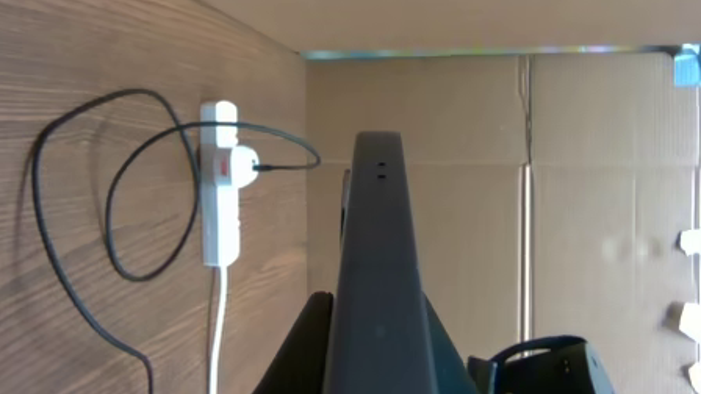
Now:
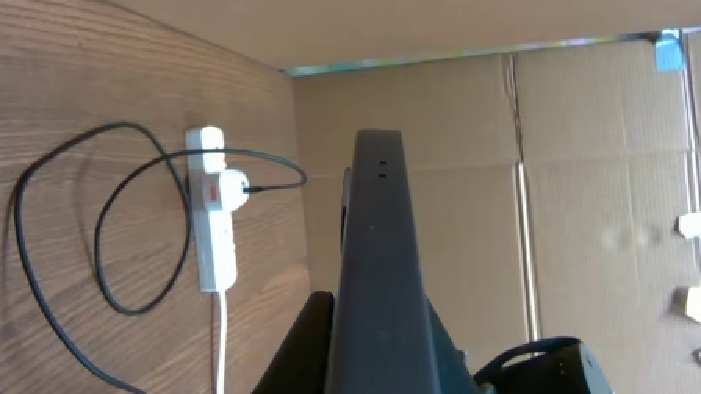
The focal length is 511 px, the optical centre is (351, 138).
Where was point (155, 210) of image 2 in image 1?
[166, 179]
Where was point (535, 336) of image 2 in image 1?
[527, 339]
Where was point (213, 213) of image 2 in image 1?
[222, 188]
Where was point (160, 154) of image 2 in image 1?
[175, 124]
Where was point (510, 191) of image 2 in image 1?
[515, 193]
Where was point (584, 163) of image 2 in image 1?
[591, 171]
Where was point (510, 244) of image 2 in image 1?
[510, 245]
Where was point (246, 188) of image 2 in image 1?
[256, 166]
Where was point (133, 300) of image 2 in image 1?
[138, 267]
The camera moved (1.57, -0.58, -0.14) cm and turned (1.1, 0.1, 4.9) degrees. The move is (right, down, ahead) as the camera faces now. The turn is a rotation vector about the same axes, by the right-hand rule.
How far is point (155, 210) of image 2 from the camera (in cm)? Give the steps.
Same point in image 1: (166, 179)
Lens distortion: small
Without the rotation = (166, 179) rotated by (-1.1, -0.1, -4.9) degrees = (169, 205)
Disparity in x = 169 - 155 = 14 px
Pixels from centre = 169 - 351 = -182 px
Depth = (focal length × move right - pixels from centre × move ahead) / disparity = (511 × 1.57 - (-182) × (-0.14)) / 14 = (802.27 - 25.48) / 14 = 776.79 / 14 = 55.5 cm
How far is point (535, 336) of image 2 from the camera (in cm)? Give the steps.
Same point in image 1: (527, 339)
Lens distortion: small
Without the rotation = (527, 339) rotated by (-1.1, -0.1, -4.9) degrees = (544, 334)
Disparity in x = 544 - 535 = 9 px, too small to triangulate
Estimated depth ≈ 96.4 cm
